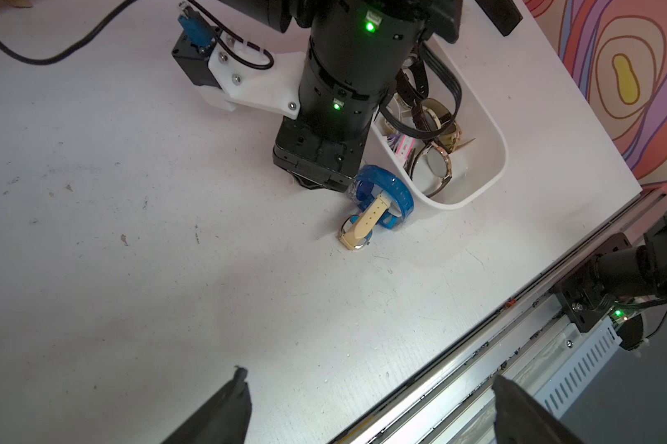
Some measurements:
The correct sideways move for the gripper to line up with the blue watch near [398, 192] is to the right.
Given the location of the cream watch near [363, 229], the move that brings the blue watch near [398, 192] there in camera terms is 4 centimeters to the left, 4 centimeters down and 2 centimeters back.
